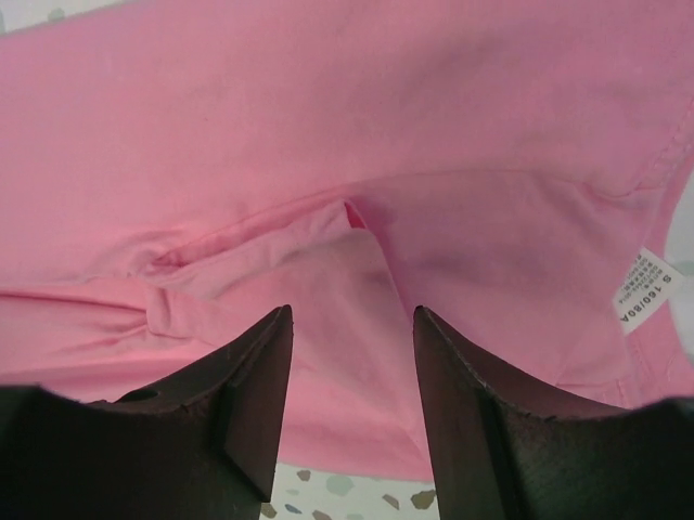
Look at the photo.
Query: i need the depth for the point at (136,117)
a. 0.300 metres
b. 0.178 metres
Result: b
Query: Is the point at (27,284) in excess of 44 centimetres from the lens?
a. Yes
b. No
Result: b
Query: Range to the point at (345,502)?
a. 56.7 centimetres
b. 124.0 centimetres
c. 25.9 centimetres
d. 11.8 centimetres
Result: c
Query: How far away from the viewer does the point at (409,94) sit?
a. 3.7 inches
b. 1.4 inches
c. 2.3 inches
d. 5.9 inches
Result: d
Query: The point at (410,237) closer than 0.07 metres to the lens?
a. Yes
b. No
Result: b
